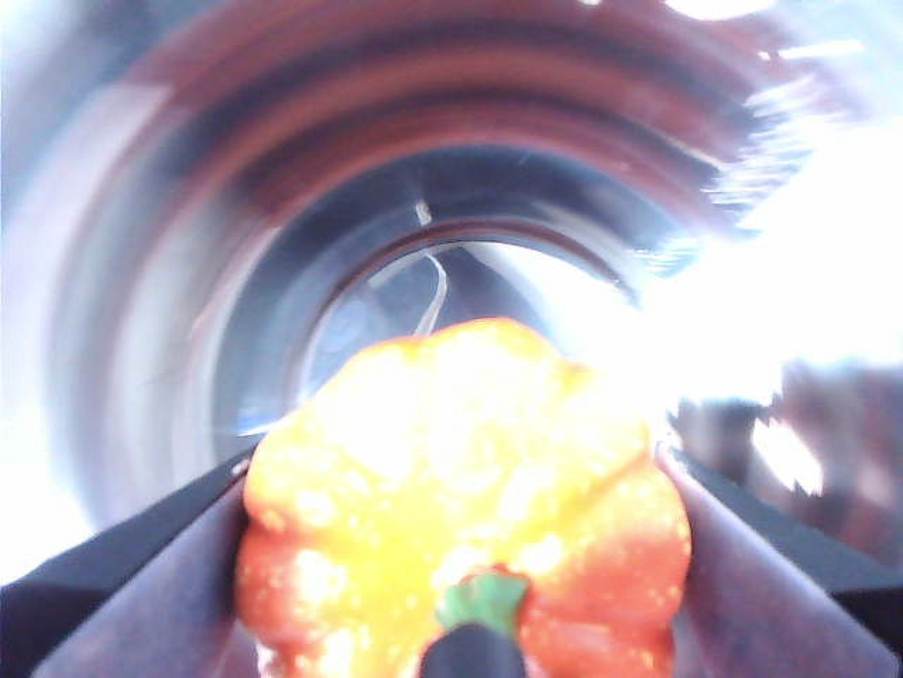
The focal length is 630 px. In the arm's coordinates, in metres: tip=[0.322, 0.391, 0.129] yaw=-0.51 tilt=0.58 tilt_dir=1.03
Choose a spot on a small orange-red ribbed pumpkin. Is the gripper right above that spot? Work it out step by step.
Small orange-red ribbed pumpkin: pixel (466, 507)
Spot straight below the gripper: (462, 460)
Gap right in the image ~ 0.000 m
Gap up in the image ~ -0.008 m
Image right, in the arm's axes = (cos(yaw), sin(yaw)) = (cos(-0.51), sin(-0.51)) = (0.873, -0.488)
Image up, in the arm's axes = (-sin(yaw), cos(yaw)) = (0.488, 0.873)
Move = gap right * image right + gap up * image up = 0.000 * (0.873, -0.488) + (-0.008) * (0.488, 0.873) = (-0.004, -0.007) m
New position = tip + move = (0.322, 0.391) + (-0.004, -0.007) = (0.318, 0.384) m
Length of the move = sqrt((-0.004)**2 + (-0.007)**2) = 0.008 m
Lined up (within 0.02 m)? 0.008 < 0.02, so yes
